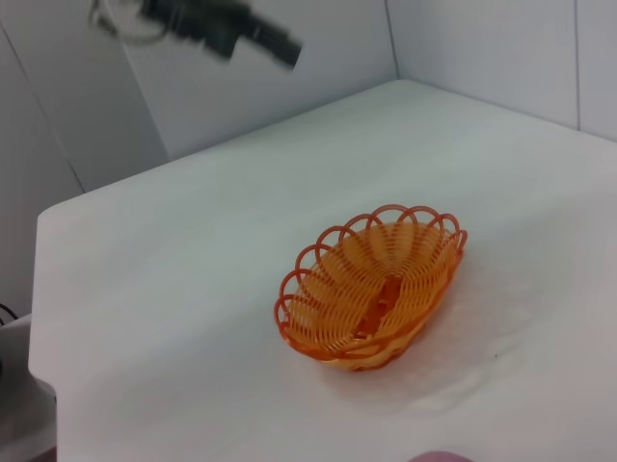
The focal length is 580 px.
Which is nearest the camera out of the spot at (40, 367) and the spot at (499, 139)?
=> The spot at (40, 367).
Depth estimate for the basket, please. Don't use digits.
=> Four hundred fifty-four millimetres.
